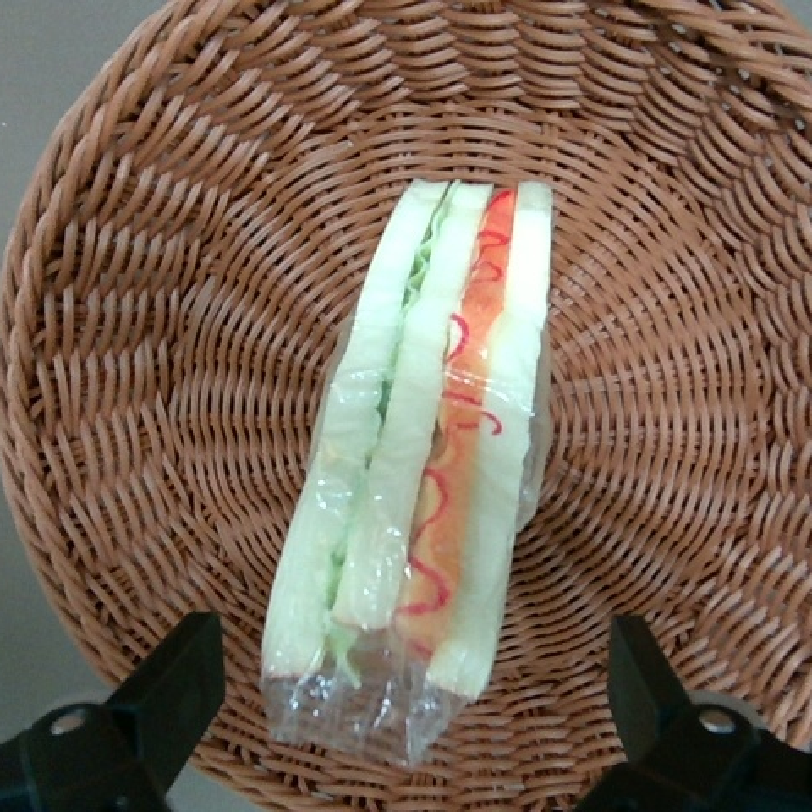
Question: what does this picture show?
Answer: a wrapped sandwich sitting in a brown wicker basket, seen from above with black gripper fingers at the bottom of the view.

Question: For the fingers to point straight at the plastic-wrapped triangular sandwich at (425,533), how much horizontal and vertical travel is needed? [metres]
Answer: Shift 0.003 m right and 0.031 m up.

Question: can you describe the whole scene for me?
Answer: a sandwich in clear plastic wrap is lying in a round brown woven basket, with green and orange fillings showing between pale slices of bread. two black gripper fingers reach in from the bottom corners. a plain grey surface is visible around the edge of the basket.

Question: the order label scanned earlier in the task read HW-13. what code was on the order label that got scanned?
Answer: HW-13

